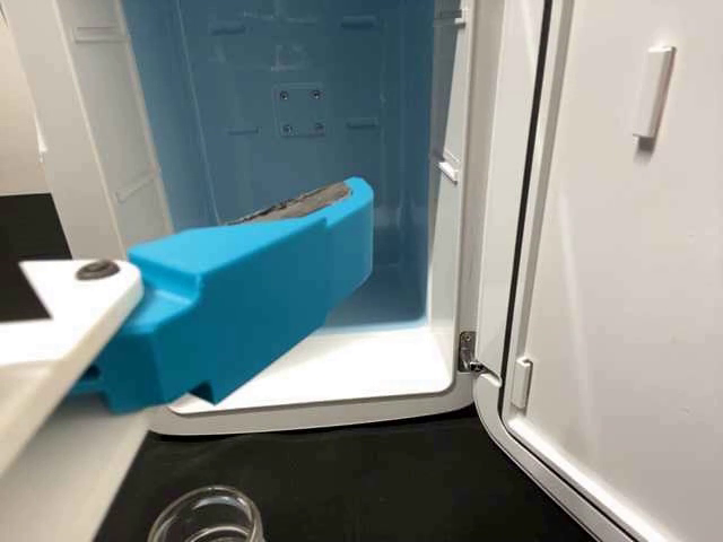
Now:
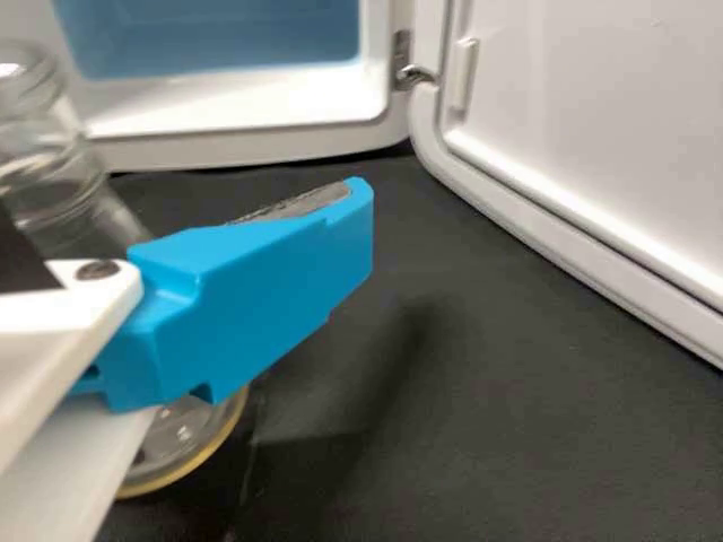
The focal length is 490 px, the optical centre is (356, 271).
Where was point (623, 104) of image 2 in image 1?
[664, 455]
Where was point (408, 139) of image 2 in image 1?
[473, 405]
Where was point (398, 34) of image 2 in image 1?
[463, 333]
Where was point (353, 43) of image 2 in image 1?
[418, 304]
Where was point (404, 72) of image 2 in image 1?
[470, 365]
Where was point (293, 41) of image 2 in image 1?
[365, 297]
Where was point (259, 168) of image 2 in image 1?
[342, 430]
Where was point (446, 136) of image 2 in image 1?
[508, 422]
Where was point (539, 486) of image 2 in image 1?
out of view
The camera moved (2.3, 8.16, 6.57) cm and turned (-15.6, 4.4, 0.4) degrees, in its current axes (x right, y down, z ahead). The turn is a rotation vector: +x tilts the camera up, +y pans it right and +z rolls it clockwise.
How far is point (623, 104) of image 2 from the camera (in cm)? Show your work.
Same point in image 1: (664, 455)
Lens distortion: small
Without the rotation = (664, 455) rotated by (15.6, -4.4, -0.4) degrees = (599, 307)
Parallax in y = 307 − 104 = 203 px
Pixels from centre = 307 − 271 = 36 px
Depth = (focal length × move down − pixels from centre × move ahead) / parallax = (490 × 8.16 − 36 × 6.57) / 203 = (3998.4 − 236.52) / 203 = 3761.88 / 203 = 18.5 cm
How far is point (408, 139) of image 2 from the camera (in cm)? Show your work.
Same point in image 1: (473, 405)
Lens distortion: small
Without the rotation = (473, 405) rotated by (15.6, -4.4, -0.4) degrees = (431, 267)
Parallax in y = 267 − 139 = 128 px
Pixels from centre = 267 − 271 = -4 px
Depth = (focal length × move down − pixels from centre × move ahead) / parallax = (490 × 8.16 − (-4) × 6.57) / 128 = (3998.4 − (-26.28)) / 128 = 4024.68 / 128 = 31.4 cm
